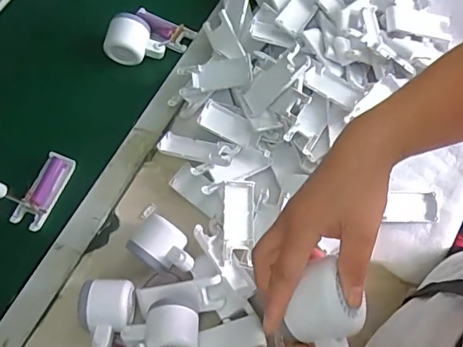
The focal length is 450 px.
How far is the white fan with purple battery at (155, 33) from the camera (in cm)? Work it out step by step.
Edge pixels: (104, 36), (195, 36)
Real size ≈ 13.1 cm
Size in the image = 195 - 104 = 91 px
Distance from the camera = focal length * real size / size in the image = 450 * 13.1 / 91 = 64.8 cm
